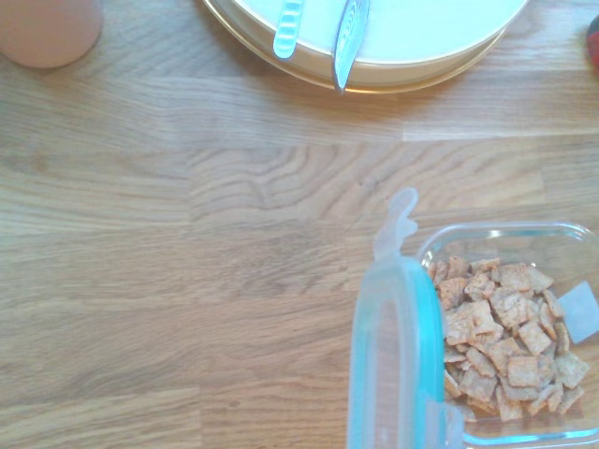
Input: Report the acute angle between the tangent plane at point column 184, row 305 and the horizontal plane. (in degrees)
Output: 0 deg.
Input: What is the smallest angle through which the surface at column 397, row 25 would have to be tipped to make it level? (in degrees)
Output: 6 deg.
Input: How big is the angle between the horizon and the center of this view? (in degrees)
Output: 76 deg.
